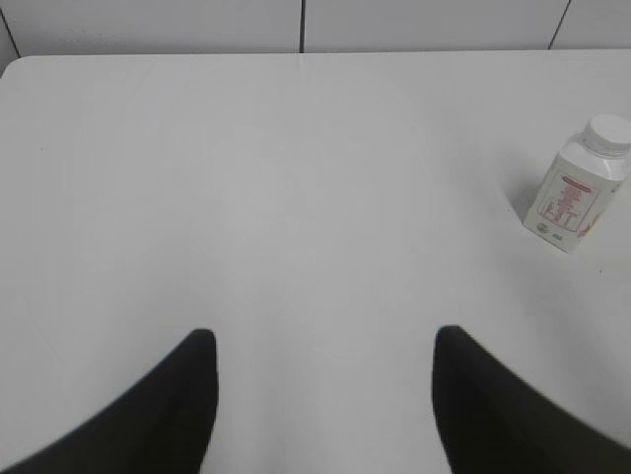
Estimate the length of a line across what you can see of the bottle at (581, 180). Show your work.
Physical size ≈ 12.1 cm
Edge pixels: (545, 238), (622, 117)
Size in the image = √((622 - 545)² + (238 - 117)²) = 143 px
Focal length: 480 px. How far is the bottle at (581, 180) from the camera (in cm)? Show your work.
Distance from the camera = focal length × physical size / size in the image = 480 × 12.1 / 143 = 40.6 cm
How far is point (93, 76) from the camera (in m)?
0.64
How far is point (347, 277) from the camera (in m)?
0.42
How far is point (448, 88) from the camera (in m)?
0.64
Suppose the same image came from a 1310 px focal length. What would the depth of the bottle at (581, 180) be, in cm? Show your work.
Distance from the camera = focal length × physical size / size in the image = 1310 × 12.1 / 143 = 110.8 cm
